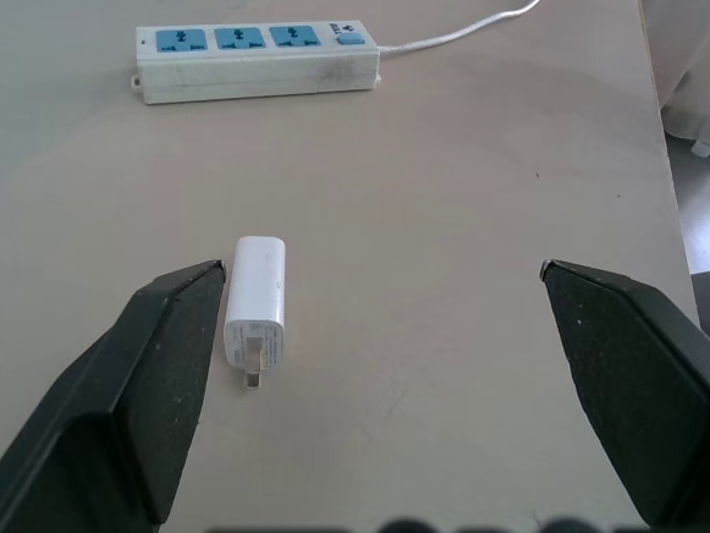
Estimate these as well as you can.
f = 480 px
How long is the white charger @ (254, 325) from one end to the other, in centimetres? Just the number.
6.7
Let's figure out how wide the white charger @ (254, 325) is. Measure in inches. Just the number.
0.9
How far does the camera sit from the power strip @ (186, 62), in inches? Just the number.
12.6
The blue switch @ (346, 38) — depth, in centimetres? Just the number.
35.7
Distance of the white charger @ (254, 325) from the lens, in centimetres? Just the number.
19.2
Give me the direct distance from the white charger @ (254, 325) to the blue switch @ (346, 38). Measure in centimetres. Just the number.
25.1
